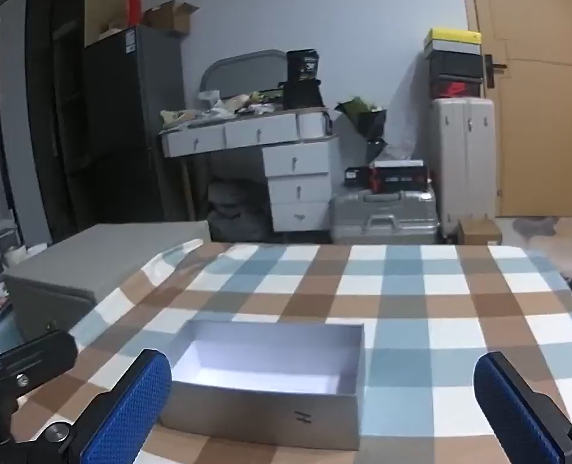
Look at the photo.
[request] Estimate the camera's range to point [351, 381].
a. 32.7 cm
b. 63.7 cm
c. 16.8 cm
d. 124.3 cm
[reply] a
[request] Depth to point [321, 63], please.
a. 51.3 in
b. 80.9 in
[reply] b
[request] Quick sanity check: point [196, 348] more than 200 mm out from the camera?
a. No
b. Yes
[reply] b
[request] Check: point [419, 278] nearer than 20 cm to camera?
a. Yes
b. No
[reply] b
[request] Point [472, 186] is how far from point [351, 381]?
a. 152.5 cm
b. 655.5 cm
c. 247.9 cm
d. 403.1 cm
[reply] a
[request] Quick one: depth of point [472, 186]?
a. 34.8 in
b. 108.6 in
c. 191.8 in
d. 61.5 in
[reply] d
